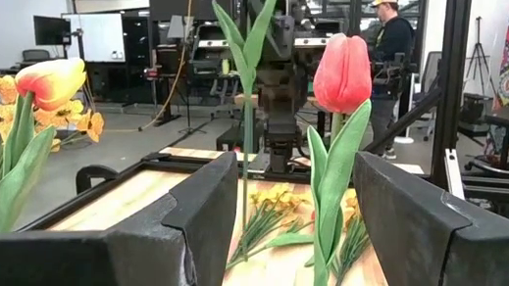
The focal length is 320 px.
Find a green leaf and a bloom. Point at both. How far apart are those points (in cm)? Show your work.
Green leaf: at (16, 184), depth ≈ 20.1 cm
Bloom: at (53, 78), depth ≈ 21.8 cm
Gap across the image ≈ 7.1 cm
Depth gap = 21.8 - 20.1 = 1.7 cm
Total distance = √(gap across the image² + depth gap²) = √(7.1² + 1.7²) = 7.3 cm
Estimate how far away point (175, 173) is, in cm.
82.5
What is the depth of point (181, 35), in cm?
459.6
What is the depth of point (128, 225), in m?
0.060
